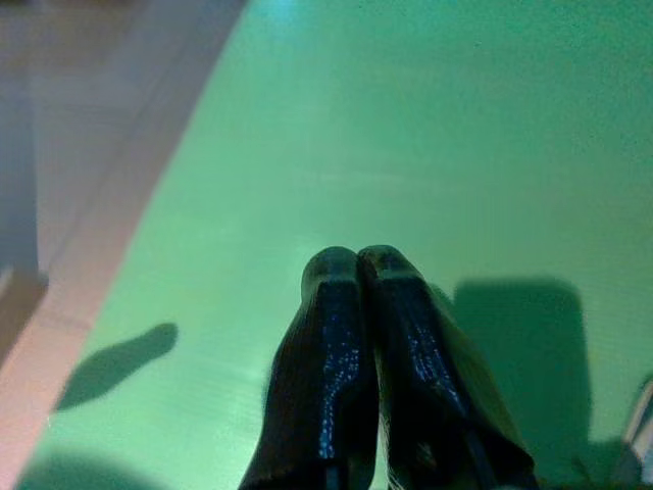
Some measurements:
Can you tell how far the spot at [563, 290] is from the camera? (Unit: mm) About 141 millimetres.
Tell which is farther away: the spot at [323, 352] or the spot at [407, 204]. That's the spot at [407, 204].
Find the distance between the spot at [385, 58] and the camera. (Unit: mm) Roughly 210 millimetres from the viewpoint.
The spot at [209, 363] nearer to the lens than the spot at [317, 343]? No
